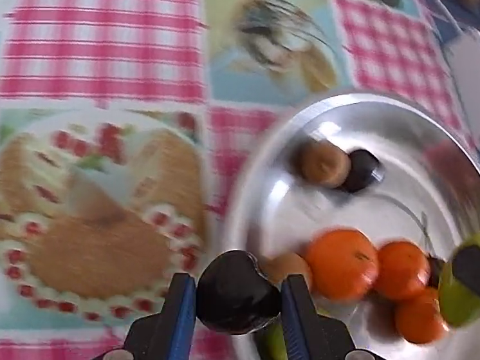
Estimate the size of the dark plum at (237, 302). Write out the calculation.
Actual span ≈ 2.7 cm
Edges: (208, 265), (258, 329)
Span in pixels = √((258 - 208)² + (329 - 265)²) = 81 px
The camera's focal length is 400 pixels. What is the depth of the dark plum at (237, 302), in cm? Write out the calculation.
Depth = focal length · actual span / span in pixels = 400 · 2.7 / 81 = 13.3 cm
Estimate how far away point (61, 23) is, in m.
0.215
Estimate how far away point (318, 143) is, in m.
0.233
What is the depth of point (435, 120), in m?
0.259
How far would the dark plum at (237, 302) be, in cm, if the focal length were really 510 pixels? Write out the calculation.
Depth = focal length · actual span / span in pixels = 510 · 2.7 / 81 = 17.0 cm
